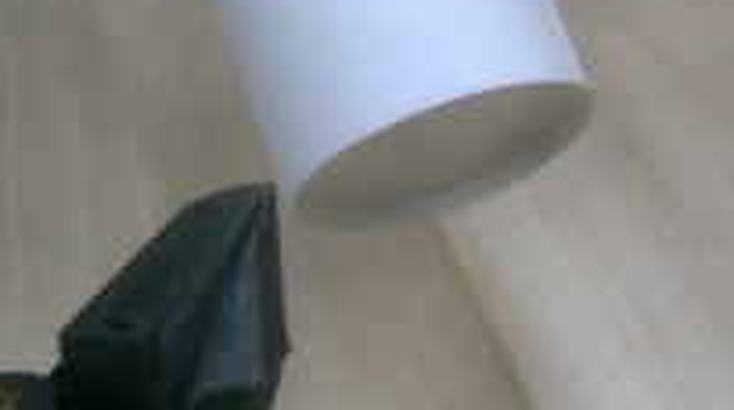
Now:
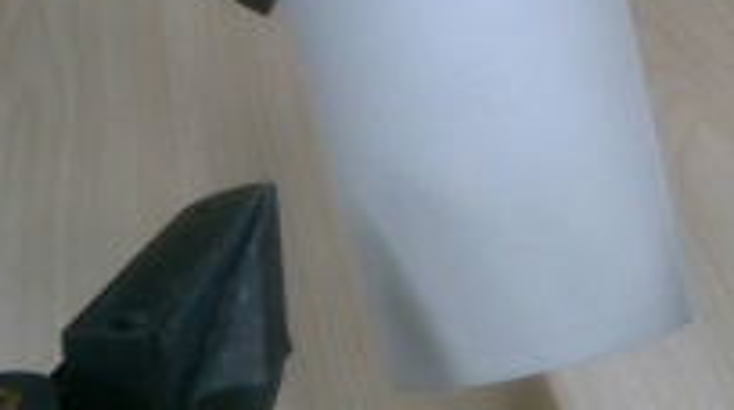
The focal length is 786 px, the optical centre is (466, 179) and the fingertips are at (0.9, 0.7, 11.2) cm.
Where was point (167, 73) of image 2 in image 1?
[102, 41]
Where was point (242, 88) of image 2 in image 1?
[175, 47]
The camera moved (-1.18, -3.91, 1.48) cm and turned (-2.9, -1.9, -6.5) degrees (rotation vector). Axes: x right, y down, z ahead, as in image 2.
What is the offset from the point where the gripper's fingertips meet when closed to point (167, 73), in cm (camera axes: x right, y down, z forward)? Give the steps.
In image 1: (102, 41)
Lens distortion: small
Without the rotation = (102, 41) rotated by (2.9, 1.9, 6.5) degrees = (149, -37)
Parallax in y = -37 - 73 = -110 px
Pixels from centre = -37 - 179 = -216 px
Depth = (focal length · move down - pixels from centre · move ahead) / parallax = (786 · (-3.91) - (-216) · 1.48) / (-110) = (-3073.26 - (-319.68)) / (-110) = -2753.58 / (-110) = 25.0 cm
Right of the camera = (x - centre x) · depth / focal length = (167 - 466) · 25.0 / 786 = -9.5 cm
Down from the camera = (y - centre y) · depth / focal length = (73 - 179) · 25.0 / 786 = -3.4 cm
Offset = (right, down, depth) - fingertips = (-9.5, -3.4, 25.0) - (0.9, 0.7, 11.2) = (-10.4, -4.1, 13.8) cm
Would the fingertips close on that exact spot? no
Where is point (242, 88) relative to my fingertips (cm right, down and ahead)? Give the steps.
In image 1: (175, 47)
Lens distortion: small
Without the rotation = (175, 47) rotated by (2.9, 1.9, 6.5) degrees = (220, -23)
Parallax in y = -23 - 88 = -111 px
Pixels from centre = -23 - 179 = -202 px
Depth = (focal length · move down - pixels from centre · move ahead) / parallax = (786 · (-3.91) - (-202) · 1.48) / (-111) = (-3073.26 - (-298.96)) / (-111) = -2774.3 / (-111) = 25.0 cm
Right of the camera = (x - centre x) · depth / focal length = (242 - 466) · 25.0 / 786 = -7.1 cm
Down from the camera = (y - centre y) · depth / focal length = (88 - 179) · 25.0 / 786 = -2.9 cm
Offset = (right, down, depth) - fingertips = (-7.1, -2.9, 25.0) - (0.9, 0.7, 11.2) = (-8.0, -3.6, 13.8) cm
Would the fingertips close on that exact spot? no
